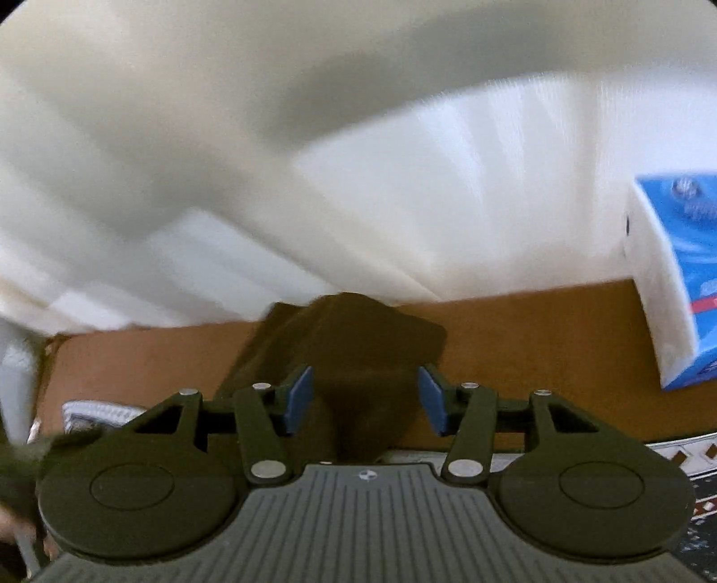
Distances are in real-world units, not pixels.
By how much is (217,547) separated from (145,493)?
1.9 centimetres

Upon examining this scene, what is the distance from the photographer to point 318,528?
4.3cm

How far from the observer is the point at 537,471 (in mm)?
53

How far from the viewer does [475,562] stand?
0.036 meters

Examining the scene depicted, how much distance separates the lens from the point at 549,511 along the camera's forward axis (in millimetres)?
43

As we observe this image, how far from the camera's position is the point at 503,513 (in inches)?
1.79

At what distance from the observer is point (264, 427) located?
7.4 cm

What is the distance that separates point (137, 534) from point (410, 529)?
4.5 centimetres

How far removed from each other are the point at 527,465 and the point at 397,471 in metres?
0.026

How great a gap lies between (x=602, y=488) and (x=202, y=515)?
0.239 ft

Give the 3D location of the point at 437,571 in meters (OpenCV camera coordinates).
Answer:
(0.011, 0.039, 0.036)

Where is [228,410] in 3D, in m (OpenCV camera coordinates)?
(-0.037, 0.030, 0.083)

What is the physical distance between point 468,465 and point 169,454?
0.202 feet

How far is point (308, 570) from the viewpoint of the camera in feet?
0.117

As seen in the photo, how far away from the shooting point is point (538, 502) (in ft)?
0.149

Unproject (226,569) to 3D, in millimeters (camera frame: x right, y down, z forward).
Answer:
(-19, 38, 33)

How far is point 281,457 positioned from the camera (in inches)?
2.43
